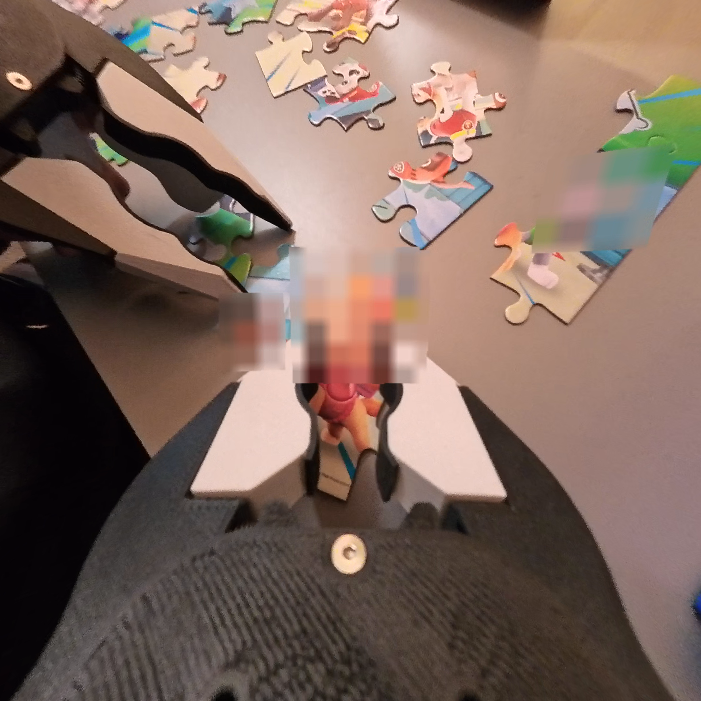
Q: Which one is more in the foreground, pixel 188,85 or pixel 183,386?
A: Pixel 183,386.
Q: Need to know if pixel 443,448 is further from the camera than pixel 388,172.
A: Nope.
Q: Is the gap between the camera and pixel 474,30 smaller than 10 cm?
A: Nope.
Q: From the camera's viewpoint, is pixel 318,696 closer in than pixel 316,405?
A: Yep.
